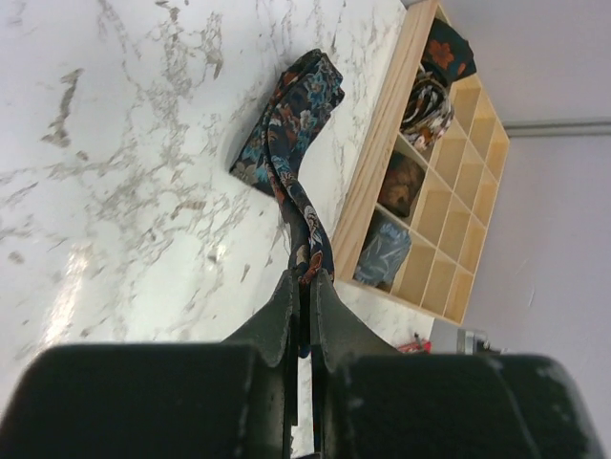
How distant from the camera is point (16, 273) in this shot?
277 mm

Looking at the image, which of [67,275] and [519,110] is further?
[519,110]

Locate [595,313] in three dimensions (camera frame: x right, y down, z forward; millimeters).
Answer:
(525, 152, 683)

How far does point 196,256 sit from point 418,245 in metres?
0.431

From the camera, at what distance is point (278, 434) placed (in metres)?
0.061

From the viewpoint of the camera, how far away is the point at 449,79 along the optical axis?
57.4cm

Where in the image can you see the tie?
(291,133)

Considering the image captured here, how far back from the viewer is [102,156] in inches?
12.08

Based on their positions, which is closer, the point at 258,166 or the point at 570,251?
the point at 258,166

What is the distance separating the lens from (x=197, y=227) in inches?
14.89

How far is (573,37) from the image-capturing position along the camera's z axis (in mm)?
561

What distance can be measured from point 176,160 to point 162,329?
0.543 feet

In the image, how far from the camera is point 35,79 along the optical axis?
0.881ft

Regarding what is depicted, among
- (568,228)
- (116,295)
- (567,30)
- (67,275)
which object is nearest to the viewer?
(67,275)

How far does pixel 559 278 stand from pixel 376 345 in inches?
32.07

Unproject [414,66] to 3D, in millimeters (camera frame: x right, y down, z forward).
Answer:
(150, -237, 537)

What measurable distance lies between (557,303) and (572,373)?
0.419 feet

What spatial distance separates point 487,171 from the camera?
790 millimetres
